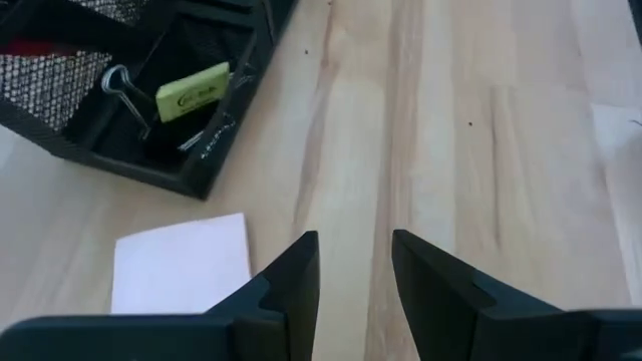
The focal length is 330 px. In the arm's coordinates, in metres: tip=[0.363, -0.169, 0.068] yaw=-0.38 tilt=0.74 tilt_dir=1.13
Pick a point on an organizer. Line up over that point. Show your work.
Organizer: pixel (67, 38)
Going straight down, the gripper lands at: (334, 270)
Gap right in the picture ≈ -0.121 m
Gap up in the picture ≈ 0.087 m
Picture right, in the arm's axes = (cos(yaw), sin(yaw)) = (cos(-0.38), sin(-0.38)) = (0.929, -0.371)
Picture up, in the arm's axes = (-sin(yaw), cos(yaw)) = (0.371, 0.929)
Move = gap right · picture right + gap up · picture up = -0.121 · (0.929, -0.371) + 0.087 · (0.371, 0.929) = (-0.080, 0.126) m
New position = tip + move = (0.363, -0.169) + (-0.080, 0.126) = (0.283, -0.043) m
Length of the move = √((-0.080)² + 0.126²) = 0.149 m
Lined up to begin with (within 0.02 m)? 0.149 ≥ 0.02, so no
